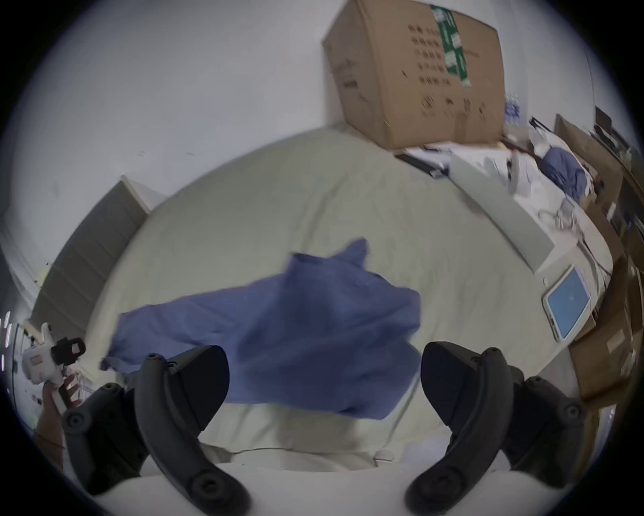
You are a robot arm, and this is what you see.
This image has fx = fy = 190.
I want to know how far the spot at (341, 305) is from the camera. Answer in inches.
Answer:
8.3 in
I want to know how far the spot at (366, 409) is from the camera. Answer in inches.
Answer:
5.5 in
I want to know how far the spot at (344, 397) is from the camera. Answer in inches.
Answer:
5.9 in
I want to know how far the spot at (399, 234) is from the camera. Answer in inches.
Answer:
10.6 in
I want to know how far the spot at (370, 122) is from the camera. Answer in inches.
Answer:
20.6 in
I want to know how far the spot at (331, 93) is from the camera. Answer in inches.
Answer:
30.1 in
